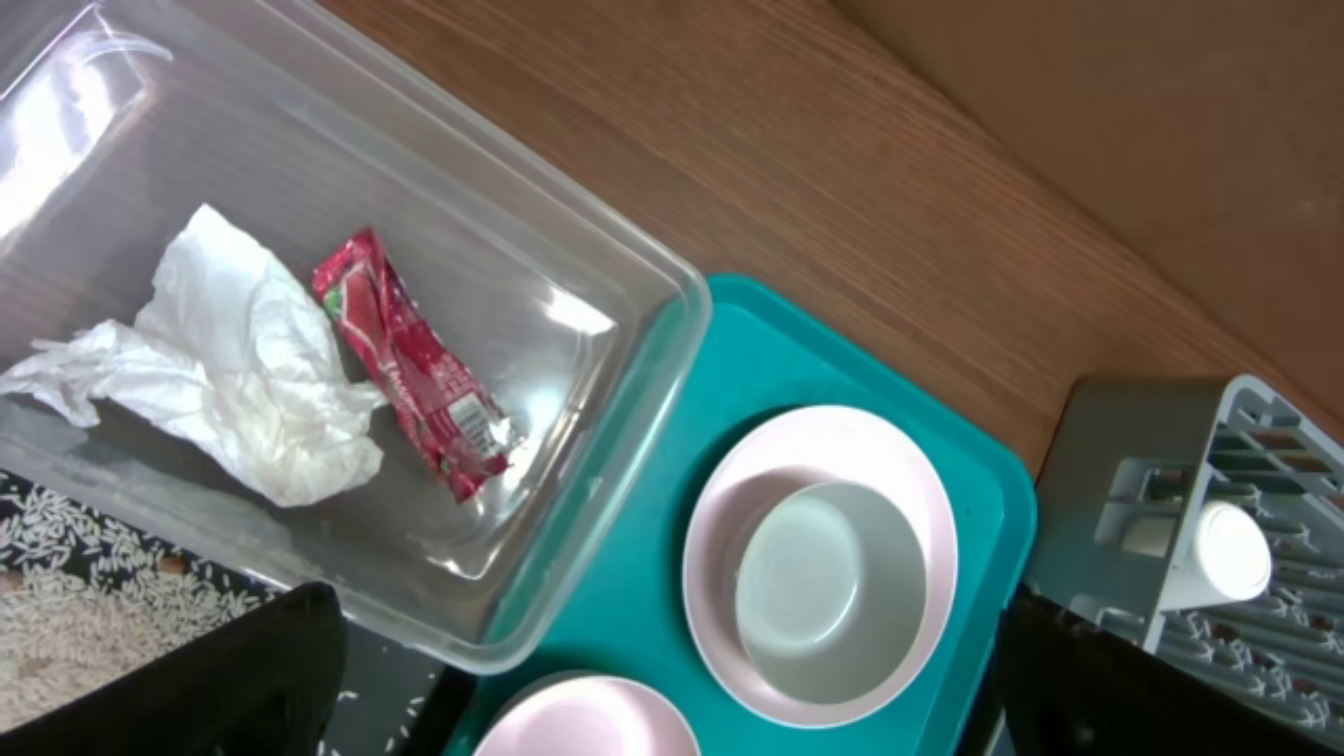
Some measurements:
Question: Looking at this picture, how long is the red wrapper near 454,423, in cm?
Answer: 12.7 centimetres

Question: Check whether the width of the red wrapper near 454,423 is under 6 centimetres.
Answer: Yes

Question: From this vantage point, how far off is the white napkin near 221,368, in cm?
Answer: 28.5 centimetres

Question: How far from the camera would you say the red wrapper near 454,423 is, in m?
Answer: 0.321 metres

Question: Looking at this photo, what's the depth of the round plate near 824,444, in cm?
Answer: 41.6 centimetres

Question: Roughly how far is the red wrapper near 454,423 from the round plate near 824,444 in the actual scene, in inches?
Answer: 8.5 inches

